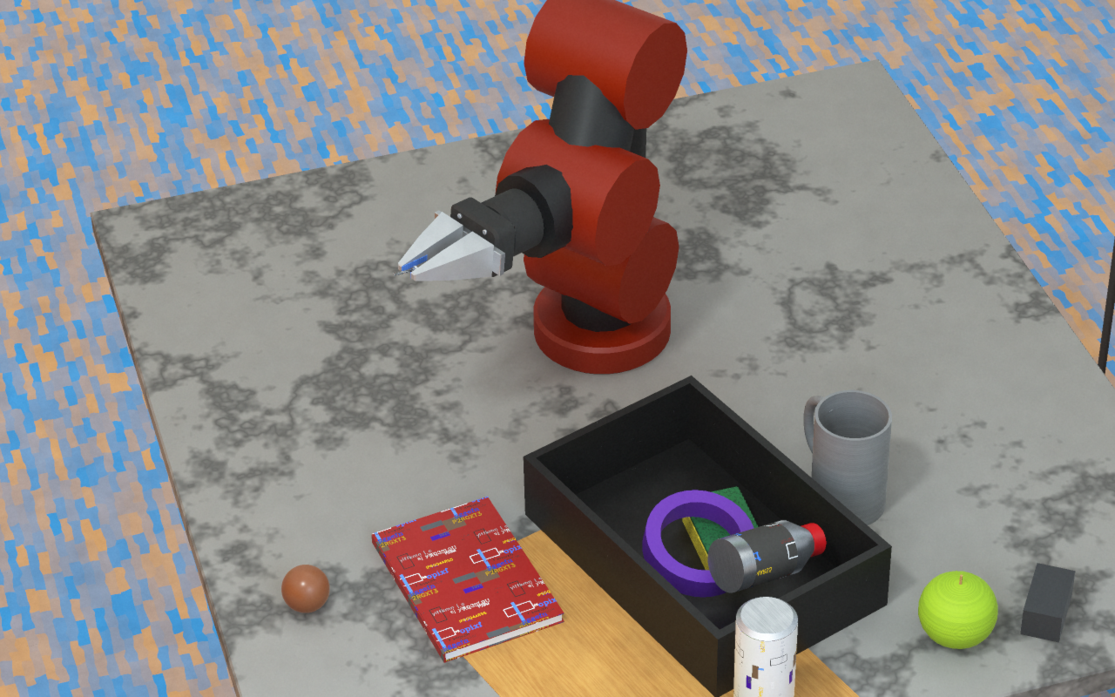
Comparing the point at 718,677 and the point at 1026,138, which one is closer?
the point at 718,677

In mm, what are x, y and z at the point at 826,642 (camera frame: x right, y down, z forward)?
(246, 269, 2613)

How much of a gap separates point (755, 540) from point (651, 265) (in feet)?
1.307

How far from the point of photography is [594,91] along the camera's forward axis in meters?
2.705

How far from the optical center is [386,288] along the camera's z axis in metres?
3.026

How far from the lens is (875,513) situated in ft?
8.949

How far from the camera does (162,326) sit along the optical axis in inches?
117.48

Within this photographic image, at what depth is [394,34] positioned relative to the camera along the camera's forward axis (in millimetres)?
4789

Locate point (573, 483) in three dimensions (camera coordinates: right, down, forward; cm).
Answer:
(1.6, 13.0, 275.6)

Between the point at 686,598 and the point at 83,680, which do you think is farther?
the point at 83,680

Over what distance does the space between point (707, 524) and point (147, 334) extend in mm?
662

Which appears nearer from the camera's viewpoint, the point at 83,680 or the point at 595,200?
the point at 595,200

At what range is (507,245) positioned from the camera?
8.632 feet

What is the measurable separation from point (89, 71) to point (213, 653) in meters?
1.383

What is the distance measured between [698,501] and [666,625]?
13.4 cm

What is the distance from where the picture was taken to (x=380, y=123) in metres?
4.590

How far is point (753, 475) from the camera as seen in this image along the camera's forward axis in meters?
2.746
